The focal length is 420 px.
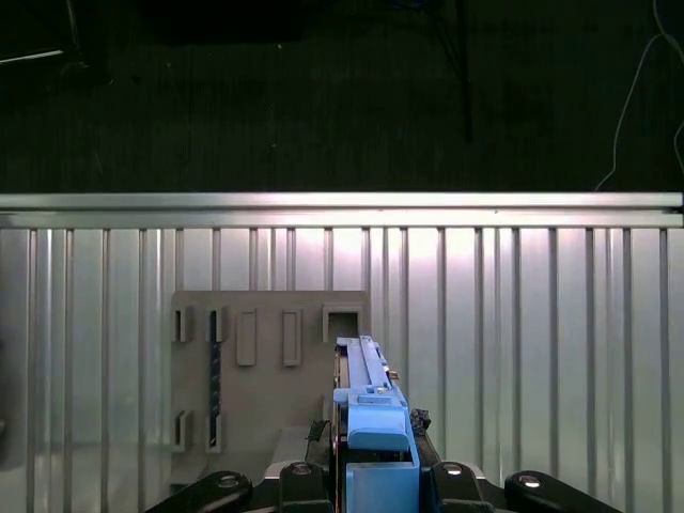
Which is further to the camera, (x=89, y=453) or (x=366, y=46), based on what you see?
(x=366, y=46)

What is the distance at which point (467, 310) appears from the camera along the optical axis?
0.446 meters

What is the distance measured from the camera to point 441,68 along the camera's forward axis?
126.1 centimetres

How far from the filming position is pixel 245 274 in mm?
446

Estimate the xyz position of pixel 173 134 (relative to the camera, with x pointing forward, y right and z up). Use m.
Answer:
(1.264, -0.507, 0.382)

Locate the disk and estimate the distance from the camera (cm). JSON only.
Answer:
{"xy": [369, 395], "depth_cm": 14.3}

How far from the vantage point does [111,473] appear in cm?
44.3

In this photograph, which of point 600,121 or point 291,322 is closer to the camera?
point 291,322

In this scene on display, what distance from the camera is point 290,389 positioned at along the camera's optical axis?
1.426 ft

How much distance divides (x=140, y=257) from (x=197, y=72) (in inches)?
40.06

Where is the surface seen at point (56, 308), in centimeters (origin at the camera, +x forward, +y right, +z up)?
(44.5, -30.5, -5.0)

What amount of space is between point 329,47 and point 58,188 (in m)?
0.928

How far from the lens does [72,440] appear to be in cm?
44.3

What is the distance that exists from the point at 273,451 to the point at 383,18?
1261 millimetres

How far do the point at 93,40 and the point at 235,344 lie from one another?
1.292m

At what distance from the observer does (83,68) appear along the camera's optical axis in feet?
4.145

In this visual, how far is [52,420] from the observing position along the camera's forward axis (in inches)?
17.46
